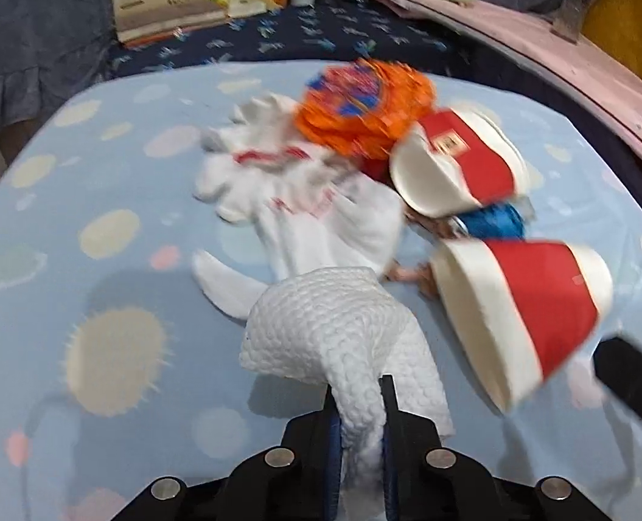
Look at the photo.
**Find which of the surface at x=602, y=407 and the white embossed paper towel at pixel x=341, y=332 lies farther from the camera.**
the surface at x=602, y=407

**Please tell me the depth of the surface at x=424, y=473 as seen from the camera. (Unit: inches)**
around 3 in

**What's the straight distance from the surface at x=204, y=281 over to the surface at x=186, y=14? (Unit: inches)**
around 26 in

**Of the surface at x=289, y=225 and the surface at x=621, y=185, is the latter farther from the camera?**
yes

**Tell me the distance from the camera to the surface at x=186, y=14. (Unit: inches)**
around 23 in

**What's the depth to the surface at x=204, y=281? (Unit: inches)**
around 8 in

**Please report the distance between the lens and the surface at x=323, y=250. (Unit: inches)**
around 8 in

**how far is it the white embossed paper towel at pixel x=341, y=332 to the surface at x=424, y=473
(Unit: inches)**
around 2 in

